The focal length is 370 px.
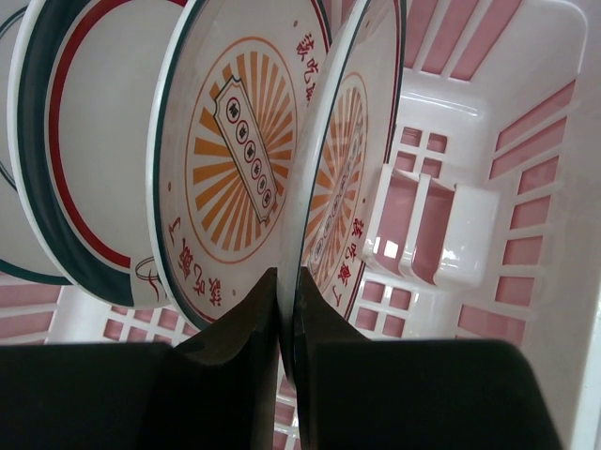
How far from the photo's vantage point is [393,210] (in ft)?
0.817

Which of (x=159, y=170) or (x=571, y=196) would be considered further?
(x=571, y=196)

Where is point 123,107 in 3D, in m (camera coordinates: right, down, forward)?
(-0.078, -0.053, 0.161)

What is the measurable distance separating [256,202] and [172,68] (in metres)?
0.103

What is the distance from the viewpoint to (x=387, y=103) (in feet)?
0.655

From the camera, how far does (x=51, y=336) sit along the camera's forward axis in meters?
0.256

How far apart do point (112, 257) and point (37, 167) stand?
0.188 feet

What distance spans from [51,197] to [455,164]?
247mm

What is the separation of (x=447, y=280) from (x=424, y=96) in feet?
0.455

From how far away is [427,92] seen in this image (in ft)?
0.890

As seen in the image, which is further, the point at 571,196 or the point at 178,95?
the point at 571,196

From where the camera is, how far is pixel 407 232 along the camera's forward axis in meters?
0.229

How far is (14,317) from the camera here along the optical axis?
0.739 feet

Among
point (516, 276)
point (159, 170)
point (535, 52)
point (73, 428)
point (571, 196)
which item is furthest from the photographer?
point (535, 52)

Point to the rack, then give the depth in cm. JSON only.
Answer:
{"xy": [554, 122], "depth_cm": 18.5}

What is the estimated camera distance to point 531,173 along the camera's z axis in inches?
7.65

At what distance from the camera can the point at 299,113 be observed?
0.738ft

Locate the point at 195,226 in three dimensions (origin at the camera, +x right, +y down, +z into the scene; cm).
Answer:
(-4.4, 0.0, 15.4)
